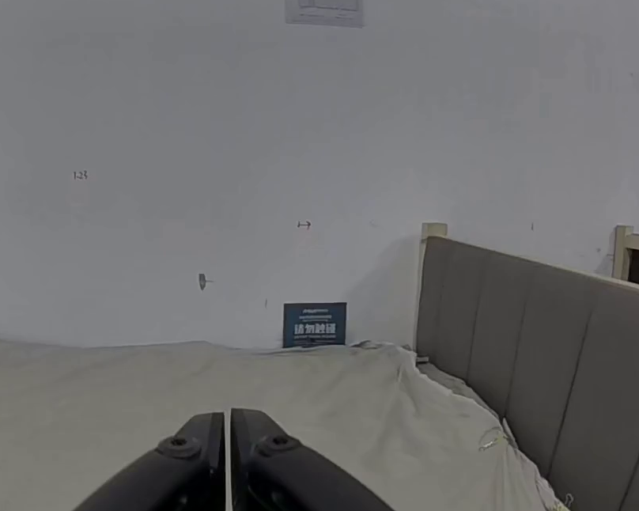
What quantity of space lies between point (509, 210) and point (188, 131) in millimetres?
979

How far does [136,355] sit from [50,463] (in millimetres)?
497

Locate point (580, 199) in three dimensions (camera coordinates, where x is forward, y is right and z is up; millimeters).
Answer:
(1379, 895, 169)

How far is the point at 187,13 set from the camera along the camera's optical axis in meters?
1.063

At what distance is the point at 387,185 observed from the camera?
4.071ft

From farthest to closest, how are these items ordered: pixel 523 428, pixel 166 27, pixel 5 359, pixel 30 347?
1. pixel 166 27
2. pixel 30 347
3. pixel 5 359
4. pixel 523 428

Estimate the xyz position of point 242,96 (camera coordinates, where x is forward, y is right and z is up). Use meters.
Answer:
(1.129, -0.197, 0.423)

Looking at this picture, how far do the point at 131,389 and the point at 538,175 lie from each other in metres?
1.300

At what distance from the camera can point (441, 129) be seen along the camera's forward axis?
125.0 centimetres

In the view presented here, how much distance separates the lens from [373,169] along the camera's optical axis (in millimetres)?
1227

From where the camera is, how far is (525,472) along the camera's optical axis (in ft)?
1.883

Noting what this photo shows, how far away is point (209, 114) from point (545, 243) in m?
1.112

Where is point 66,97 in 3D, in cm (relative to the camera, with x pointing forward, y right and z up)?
(103.0, -67.8, 42.8)

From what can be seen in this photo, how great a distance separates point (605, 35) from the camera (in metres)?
1.318

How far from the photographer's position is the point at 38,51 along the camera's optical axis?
0.990m

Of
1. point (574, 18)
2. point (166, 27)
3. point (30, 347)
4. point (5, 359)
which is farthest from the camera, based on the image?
point (574, 18)

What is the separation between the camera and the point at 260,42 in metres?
1.115

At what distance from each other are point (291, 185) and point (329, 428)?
25.93 inches

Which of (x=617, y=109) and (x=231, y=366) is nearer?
(x=231, y=366)

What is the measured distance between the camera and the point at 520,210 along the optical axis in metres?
1.337

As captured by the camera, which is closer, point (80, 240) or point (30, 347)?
point (30, 347)

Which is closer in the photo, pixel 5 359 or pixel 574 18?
pixel 5 359

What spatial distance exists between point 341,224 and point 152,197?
1.695 ft
